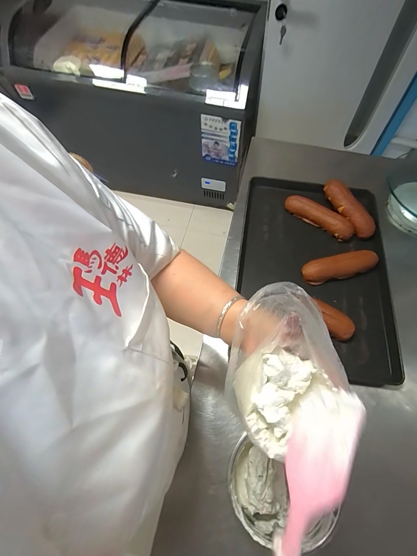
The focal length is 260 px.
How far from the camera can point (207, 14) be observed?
130.9 centimetres

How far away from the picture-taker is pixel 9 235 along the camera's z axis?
0.564 feet

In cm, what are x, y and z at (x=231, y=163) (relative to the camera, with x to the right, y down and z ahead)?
(13.6, -61.5, 146.3)

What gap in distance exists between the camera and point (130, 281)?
24.3cm

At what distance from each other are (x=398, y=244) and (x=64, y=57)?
1815 millimetres

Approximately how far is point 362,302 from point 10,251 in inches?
27.75

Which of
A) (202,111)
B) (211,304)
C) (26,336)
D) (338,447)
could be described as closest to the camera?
(338,447)

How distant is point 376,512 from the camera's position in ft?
1.587

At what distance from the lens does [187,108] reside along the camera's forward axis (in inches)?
50.70

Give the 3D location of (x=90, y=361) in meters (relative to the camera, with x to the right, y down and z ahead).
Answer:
(-0.089, 0.066, 0.206)

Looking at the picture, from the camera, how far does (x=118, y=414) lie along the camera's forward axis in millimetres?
211

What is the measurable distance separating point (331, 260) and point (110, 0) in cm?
173.1

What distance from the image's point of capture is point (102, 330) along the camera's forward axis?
0.212 m

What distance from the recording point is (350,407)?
139 mm

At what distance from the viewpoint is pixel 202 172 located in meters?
1.577

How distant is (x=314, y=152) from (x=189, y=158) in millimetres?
796

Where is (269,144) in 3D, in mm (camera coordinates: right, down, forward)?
(229, -482, 976)

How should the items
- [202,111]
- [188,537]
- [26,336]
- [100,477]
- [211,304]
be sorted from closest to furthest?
1. [26,336]
2. [100,477]
3. [211,304]
4. [188,537]
5. [202,111]

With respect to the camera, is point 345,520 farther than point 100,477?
Yes

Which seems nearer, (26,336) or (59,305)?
(26,336)

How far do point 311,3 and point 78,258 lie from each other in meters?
1.362

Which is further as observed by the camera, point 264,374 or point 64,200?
point 264,374

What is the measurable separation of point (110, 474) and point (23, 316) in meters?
0.135
